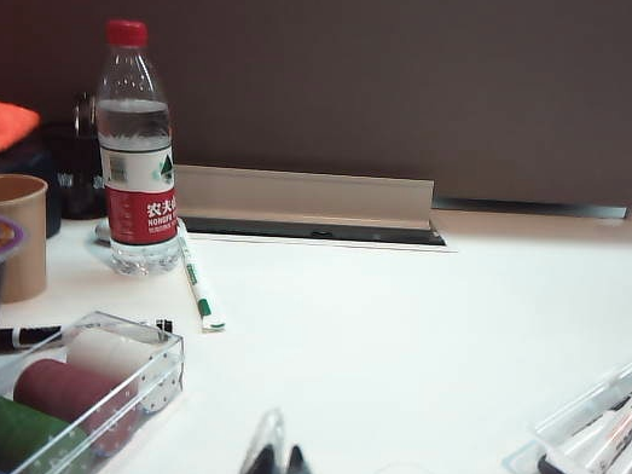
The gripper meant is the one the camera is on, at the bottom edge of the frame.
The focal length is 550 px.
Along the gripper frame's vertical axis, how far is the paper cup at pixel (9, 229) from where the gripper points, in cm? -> The up/down offset of the paper cup at pixel (9, 229) from the tool axis, in the gripper's frame, is 7.1 centimetres down.
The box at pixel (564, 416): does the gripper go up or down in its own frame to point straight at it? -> To aim directly at the box at pixel (564, 416), the end effector must shift, in its own frame, down.
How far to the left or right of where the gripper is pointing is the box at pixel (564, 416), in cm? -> 16.4 centimetres to the right.
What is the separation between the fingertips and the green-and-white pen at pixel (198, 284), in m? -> Approximately 0.431 metres.
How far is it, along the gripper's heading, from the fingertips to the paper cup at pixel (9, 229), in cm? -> About 22.8 centimetres along the axis.
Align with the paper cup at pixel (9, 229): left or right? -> Left, no doubt.
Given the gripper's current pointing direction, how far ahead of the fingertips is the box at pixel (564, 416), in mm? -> 207 millimetres from the fingertips.
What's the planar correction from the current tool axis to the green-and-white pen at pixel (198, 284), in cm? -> Shift 11.9 centimetres to the left and 19.8 centimetres down.
